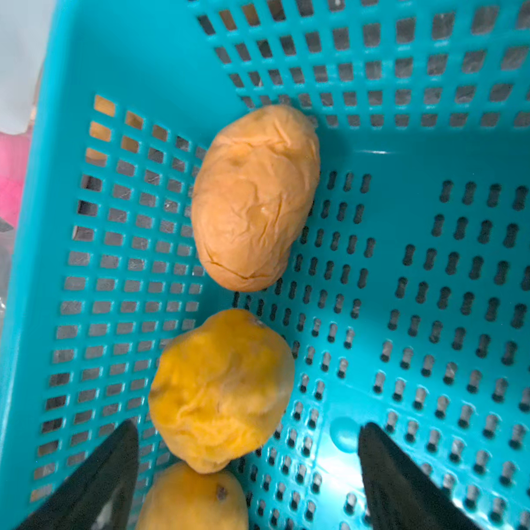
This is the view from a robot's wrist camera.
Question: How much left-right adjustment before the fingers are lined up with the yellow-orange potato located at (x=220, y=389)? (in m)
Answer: 0.015 left

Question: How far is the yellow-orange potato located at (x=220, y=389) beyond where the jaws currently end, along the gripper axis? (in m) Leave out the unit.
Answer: 0.030

